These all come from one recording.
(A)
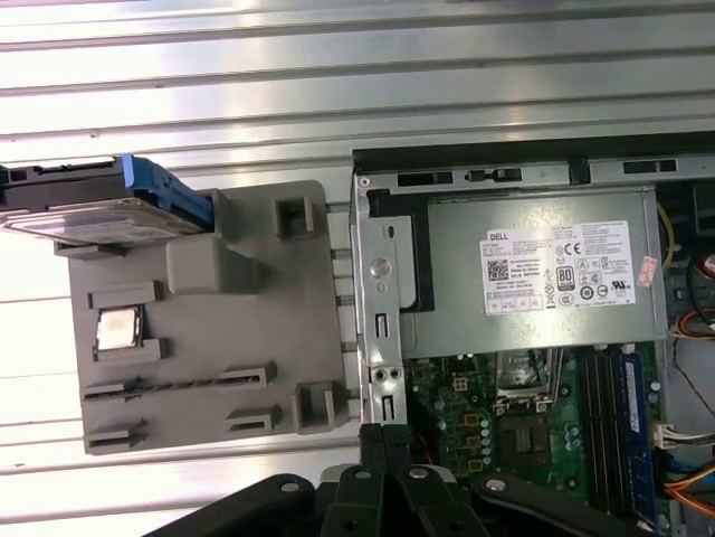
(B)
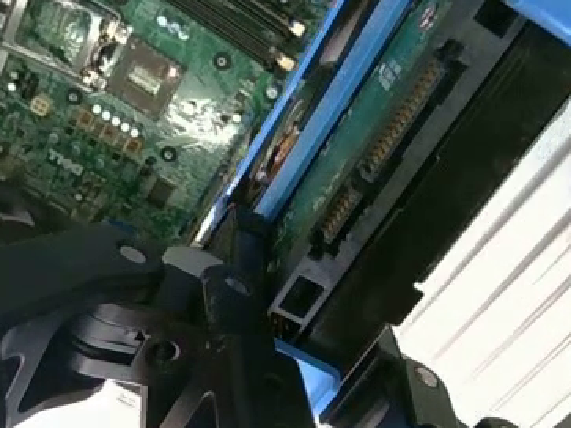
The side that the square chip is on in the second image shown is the left.
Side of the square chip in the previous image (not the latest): right.
